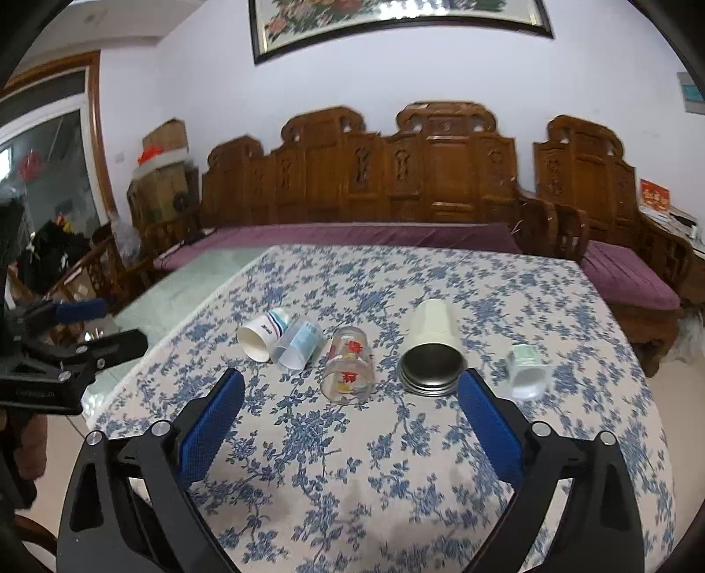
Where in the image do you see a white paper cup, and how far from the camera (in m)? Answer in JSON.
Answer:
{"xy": [261, 336], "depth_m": 0.408}

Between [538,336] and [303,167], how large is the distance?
148.2 centimetres

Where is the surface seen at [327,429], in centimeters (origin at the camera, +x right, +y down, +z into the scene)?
(-3.0, 16.8, 31.6)

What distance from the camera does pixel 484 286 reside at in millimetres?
548

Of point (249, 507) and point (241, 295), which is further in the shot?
point (241, 295)

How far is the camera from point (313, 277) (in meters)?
0.682

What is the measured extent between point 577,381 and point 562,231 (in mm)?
717

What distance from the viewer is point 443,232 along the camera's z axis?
112.3cm

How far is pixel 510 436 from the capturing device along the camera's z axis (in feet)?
0.220

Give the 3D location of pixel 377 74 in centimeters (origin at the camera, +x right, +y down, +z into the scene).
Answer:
(14.4, -119.3, 109.1)

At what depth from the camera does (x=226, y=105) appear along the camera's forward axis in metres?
1.437

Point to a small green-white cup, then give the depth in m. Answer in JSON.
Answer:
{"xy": [526, 370], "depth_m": 0.282}

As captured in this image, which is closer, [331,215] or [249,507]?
[249,507]

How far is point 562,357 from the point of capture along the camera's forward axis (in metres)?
0.340

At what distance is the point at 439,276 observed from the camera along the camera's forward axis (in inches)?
23.95

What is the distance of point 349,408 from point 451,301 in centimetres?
30.2

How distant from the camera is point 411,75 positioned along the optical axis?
1.039 meters

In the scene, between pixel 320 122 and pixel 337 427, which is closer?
pixel 337 427

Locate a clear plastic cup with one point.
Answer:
[296, 346]

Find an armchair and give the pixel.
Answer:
(617, 264)

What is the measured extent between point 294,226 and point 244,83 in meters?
1.138
